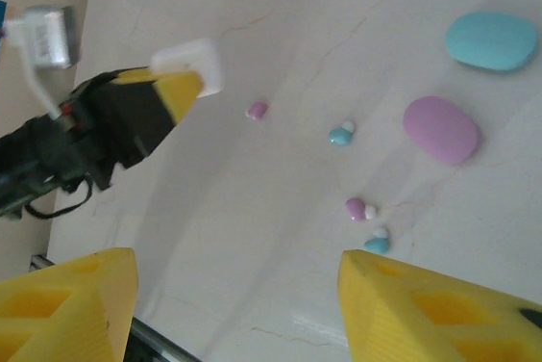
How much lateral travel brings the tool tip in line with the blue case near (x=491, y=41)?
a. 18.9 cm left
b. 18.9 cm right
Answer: b
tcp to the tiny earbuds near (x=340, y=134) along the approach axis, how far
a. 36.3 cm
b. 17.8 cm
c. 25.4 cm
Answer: c
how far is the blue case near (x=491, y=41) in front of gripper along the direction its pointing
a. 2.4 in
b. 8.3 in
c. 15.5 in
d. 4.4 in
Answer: b
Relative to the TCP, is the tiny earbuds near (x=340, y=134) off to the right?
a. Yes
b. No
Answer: a
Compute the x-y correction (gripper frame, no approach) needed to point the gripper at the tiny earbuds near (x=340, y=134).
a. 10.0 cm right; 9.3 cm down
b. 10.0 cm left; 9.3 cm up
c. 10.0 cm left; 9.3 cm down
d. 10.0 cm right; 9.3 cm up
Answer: a
